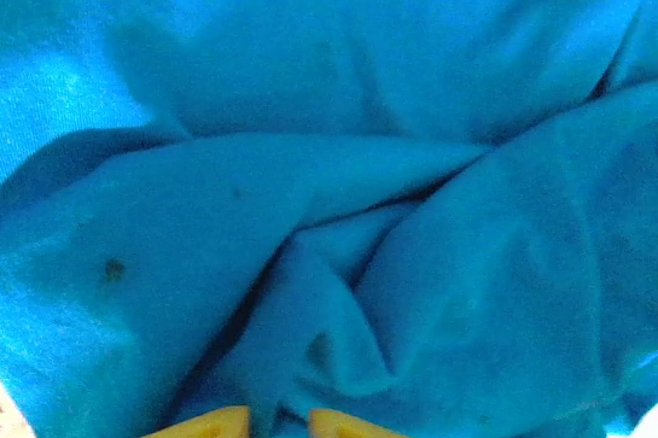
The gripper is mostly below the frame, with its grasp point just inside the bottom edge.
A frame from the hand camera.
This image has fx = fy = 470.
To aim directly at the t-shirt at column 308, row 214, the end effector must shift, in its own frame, up.
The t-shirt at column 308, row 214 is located 6.1 centimeters from the end effector's fingertips.
